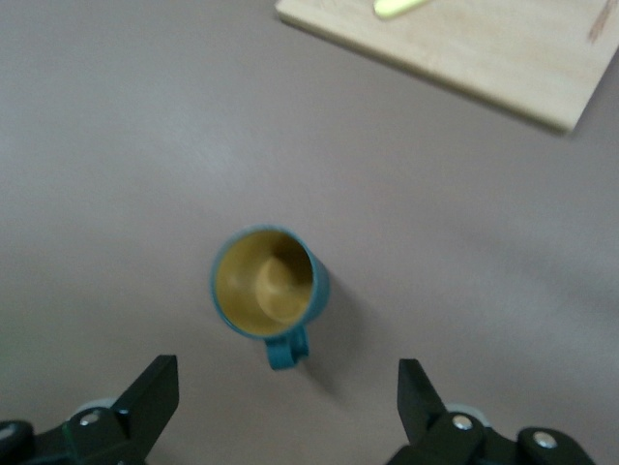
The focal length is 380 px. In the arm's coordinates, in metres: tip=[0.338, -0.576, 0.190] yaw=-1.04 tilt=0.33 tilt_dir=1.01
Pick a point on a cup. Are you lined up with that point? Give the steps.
Cup: pixel (269, 283)
Going straight down, the gripper lands at: (335, 344)
Gap right in the picture ≈ -0.065 m
Gap up in the picture ≈ 0.059 m
Picture right, in the arm's axes = (cos(yaw), sin(yaw)) = (cos(-1.04), sin(-1.04)) = (0.506, -0.862)
Picture up, in the arm's axes = (-sin(yaw), cos(yaw)) = (0.862, 0.506)
Move = gap right × picture right + gap up × picture up = -0.065 × (0.506, -0.862) + 0.059 × (0.862, 0.506) = (0.018, 0.086) m
Target = tip + move = (0.338, -0.576) + (0.018, 0.086) = (0.356, -0.490) m
Length of the move = √(0.018² + 0.086²) = 0.088 m
Lined up (within 0.02 m)? 0.088 ≥ 0.02, so no
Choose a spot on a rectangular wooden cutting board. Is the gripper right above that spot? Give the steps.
Rectangular wooden cutting board: pixel (534, 57)
Going straight down, the gripper lands at: (335, 344)
Gap right in the picture ≈ 0.202 m
Gap up in the picture ≈ 0.264 m
Picture right, in the arm's axes = (cos(yaw), sin(yaw)) = (cos(-1.04), sin(-1.04)) = (0.506, -0.862)
Picture up, in the arm's axes = (-sin(yaw), cos(yaw)) = (0.862, 0.506)
Move = gap right × picture right + gap up × picture up = 0.202 × (0.506, -0.862) + 0.264 × (0.862, 0.506) = (0.330, -0.041) m
Target = tip + move = (0.338, -0.576) + (0.330, -0.041) = (0.668, -0.617) m
Length of the move = √(0.330² + (-0.041)²) = 0.333 m
Lined up (within 0.02 m)? 0.333 ≥ 0.02, so no
